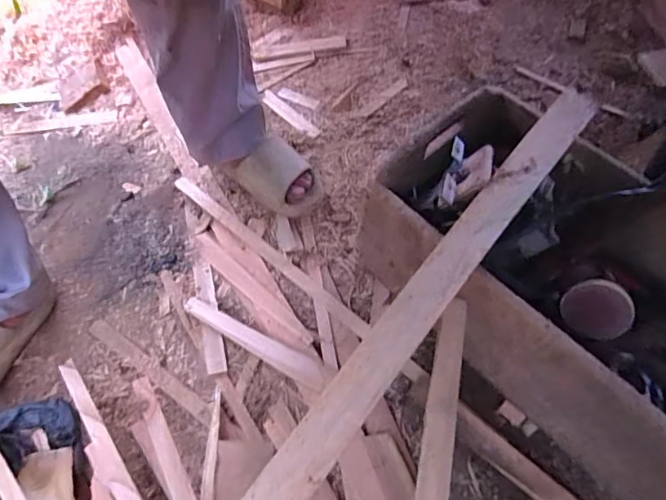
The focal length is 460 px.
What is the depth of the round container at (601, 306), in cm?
66.8
